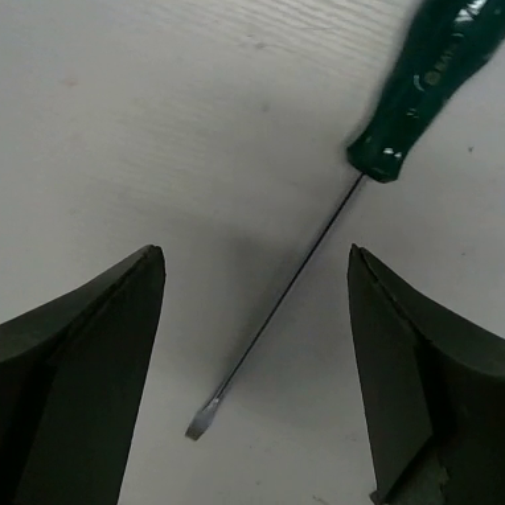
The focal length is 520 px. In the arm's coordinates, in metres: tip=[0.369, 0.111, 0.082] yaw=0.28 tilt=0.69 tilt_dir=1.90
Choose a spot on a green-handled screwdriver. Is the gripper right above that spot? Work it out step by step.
Green-handled screwdriver: pixel (471, 8)
Spot straight below the gripper: (268, 211)
Offset right in the image ≈ 0.068 m
Offset up in the image ≈ 0.076 m
Image right, in the arm's axes = (cos(yaw), sin(yaw)) = (cos(0.28), sin(0.28)) = (0.961, 0.276)
Image up, in the arm's axes = (-sin(yaw), cos(yaw)) = (-0.276, 0.961)
Move = offset right * image right + offset up * image up = 0.068 * (0.961, 0.276) + 0.076 * (-0.276, 0.961) = (0.044, 0.092) m
New position = tip + move = (0.369, 0.111) + (0.044, 0.092) = (0.413, 0.203) m
Distance to move = sqrt(0.044^2 + 0.092^2) = 0.102 m
Lined up (within 0.02 m)? 0.102 >= 0.02, so no
